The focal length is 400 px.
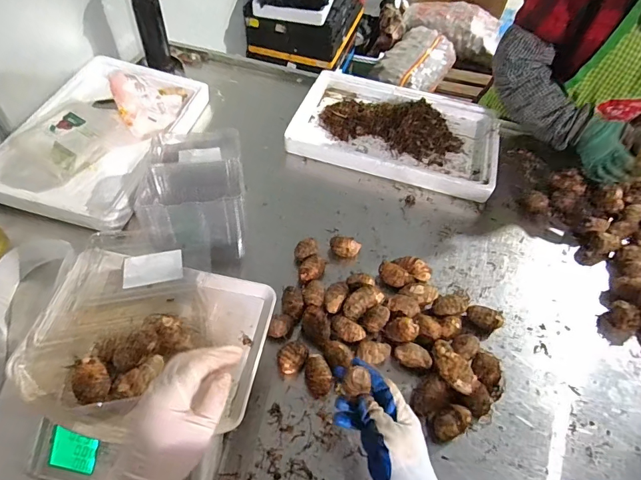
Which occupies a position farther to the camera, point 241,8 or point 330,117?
point 241,8

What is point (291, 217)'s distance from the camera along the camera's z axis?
2.737 ft

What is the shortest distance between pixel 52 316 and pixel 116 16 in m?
0.880

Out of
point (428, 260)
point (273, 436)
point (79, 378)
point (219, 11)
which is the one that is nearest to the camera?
point (79, 378)

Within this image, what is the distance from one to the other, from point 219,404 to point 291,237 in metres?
0.492

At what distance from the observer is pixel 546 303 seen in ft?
2.503

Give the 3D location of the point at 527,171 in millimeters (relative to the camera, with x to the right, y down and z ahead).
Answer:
(488, -163, 970)

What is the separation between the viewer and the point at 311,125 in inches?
38.46

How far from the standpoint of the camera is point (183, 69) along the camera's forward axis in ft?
3.653

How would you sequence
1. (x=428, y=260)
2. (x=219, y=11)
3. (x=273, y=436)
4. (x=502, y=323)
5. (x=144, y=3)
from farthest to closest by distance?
(x=219, y=11) → (x=144, y=3) → (x=428, y=260) → (x=502, y=323) → (x=273, y=436)

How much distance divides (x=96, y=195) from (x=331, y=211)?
1.538 ft

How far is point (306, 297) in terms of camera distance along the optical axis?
2.221ft

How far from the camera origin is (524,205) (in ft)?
2.898

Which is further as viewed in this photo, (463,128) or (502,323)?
(463,128)

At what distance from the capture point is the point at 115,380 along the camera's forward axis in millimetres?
450

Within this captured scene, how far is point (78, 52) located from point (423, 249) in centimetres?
92.9

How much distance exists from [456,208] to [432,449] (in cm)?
49.7

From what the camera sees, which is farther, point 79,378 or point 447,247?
point 447,247

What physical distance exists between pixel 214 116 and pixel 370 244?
54.8 centimetres

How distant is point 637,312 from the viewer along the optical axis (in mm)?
719

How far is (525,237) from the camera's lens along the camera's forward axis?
0.855 m

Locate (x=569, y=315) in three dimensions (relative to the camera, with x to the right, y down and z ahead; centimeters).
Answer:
(45.3, 13.8, 75.2)

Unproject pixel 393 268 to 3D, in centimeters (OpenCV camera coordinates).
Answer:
(13.1, 5.2, 72.8)
